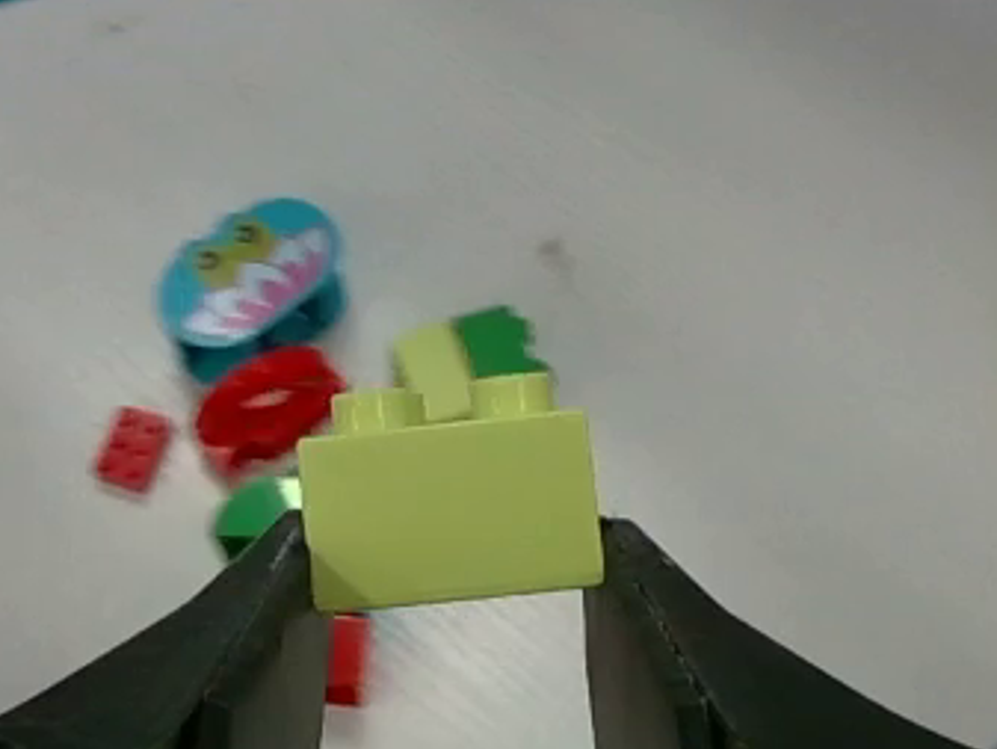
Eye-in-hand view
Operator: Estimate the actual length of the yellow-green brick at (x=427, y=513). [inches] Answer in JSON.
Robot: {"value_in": 1.2}
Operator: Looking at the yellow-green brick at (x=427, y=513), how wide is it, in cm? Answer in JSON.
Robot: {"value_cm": 1.9}
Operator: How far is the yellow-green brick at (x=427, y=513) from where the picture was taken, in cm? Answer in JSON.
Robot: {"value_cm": 12.4}
